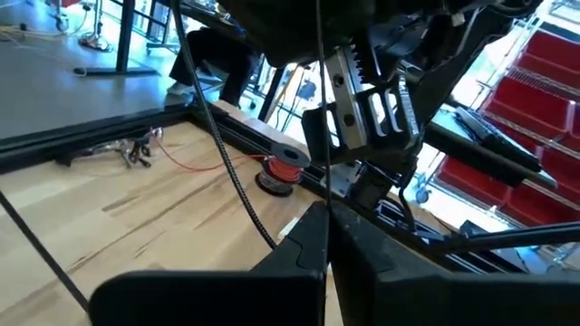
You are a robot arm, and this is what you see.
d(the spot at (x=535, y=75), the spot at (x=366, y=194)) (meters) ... 2.0
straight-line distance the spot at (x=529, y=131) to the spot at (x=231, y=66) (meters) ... 2.1
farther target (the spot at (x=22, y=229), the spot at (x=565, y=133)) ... spot at (x=565, y=133)
